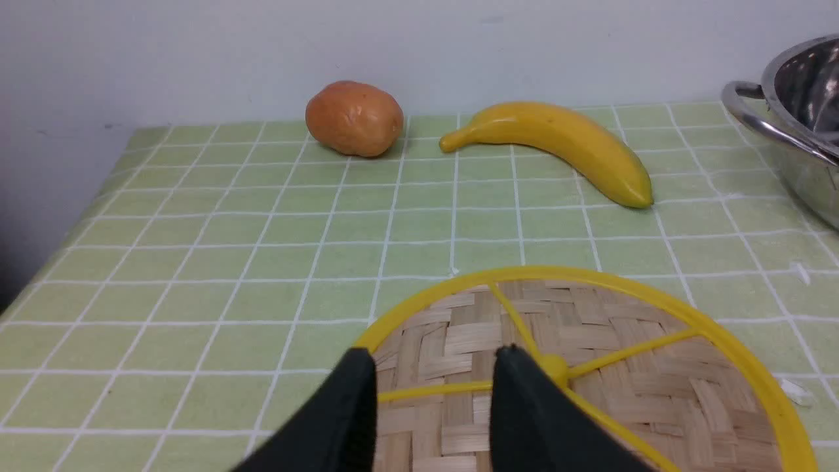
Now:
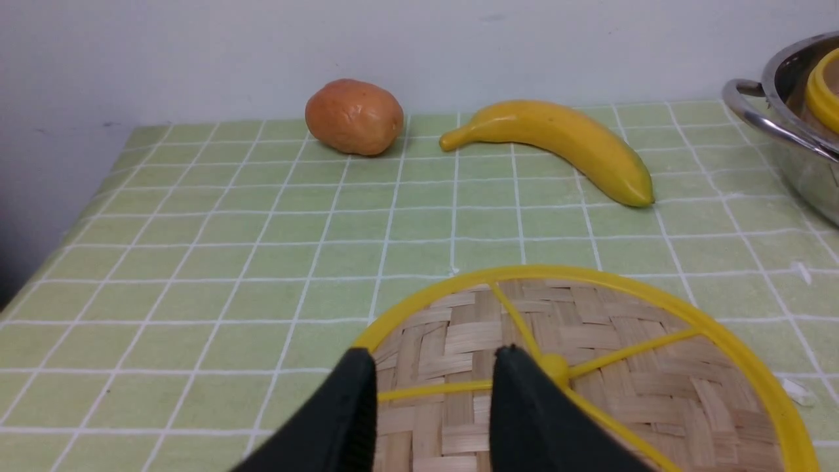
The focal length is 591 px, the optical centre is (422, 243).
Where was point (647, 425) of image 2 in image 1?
[646, 425]
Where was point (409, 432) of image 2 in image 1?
[409, 433]
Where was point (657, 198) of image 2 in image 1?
[657, 199]
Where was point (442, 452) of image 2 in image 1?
[441, 452]
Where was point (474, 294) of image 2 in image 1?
[474, 294]
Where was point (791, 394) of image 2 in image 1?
[789, 395]
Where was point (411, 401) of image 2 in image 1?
[411, 401]
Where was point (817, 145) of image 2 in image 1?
[815, 148]
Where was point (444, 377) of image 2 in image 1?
[444, 378]
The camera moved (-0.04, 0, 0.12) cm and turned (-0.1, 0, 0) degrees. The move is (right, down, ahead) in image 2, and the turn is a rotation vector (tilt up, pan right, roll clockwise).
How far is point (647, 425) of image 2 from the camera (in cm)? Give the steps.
Match in image 1: (646, 425)
Lens distortion: small
With the camera's turn undone = (646, 425) rotated by (0.1, 0, 0) degrees = (646, 424)
Disparity in x = 646 - 647 = -1 px, too small to triangulate
Estimated depth ~ 24.6 cm
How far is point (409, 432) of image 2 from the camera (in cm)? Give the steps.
Match in image 1: (409, 433)
Lens distortion: small
With the camera's turn undone = (409, 433) rotated by (0.1, 0, 0) degrees = (409, 432)
Disparity in x = 409 - 409 = 0 px, too small to triangulate
Estimated depth ~ 25.8 cm
